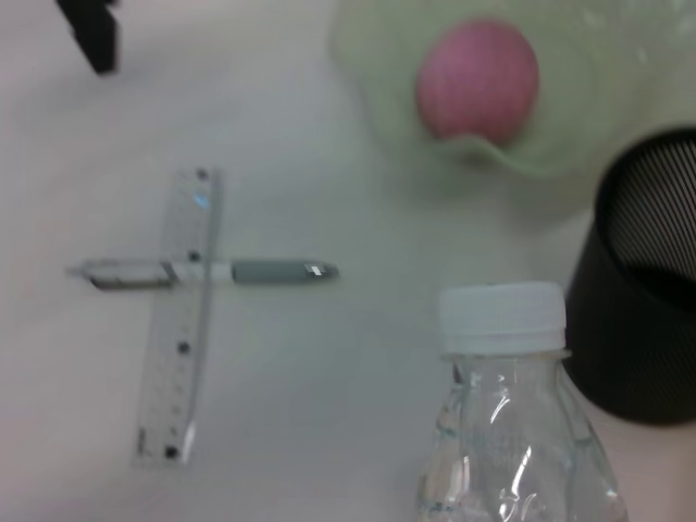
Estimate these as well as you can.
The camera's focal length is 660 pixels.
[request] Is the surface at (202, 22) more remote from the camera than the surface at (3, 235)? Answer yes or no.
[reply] yes
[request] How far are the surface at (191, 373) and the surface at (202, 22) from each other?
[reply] 10.3 inches
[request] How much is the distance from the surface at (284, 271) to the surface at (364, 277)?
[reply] 1.7 inches
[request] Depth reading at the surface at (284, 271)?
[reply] 13.5 inches
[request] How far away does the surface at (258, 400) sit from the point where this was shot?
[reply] 12.5 inches
